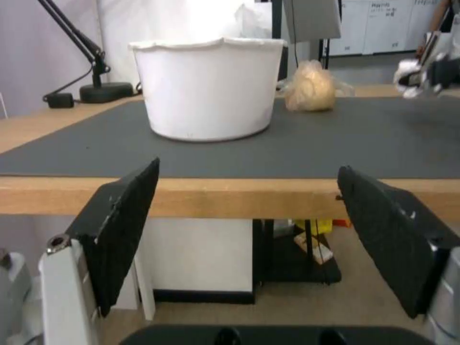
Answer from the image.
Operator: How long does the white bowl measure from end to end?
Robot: about 18.4 centimetres
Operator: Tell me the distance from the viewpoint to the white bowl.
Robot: about 27.9 centimetres
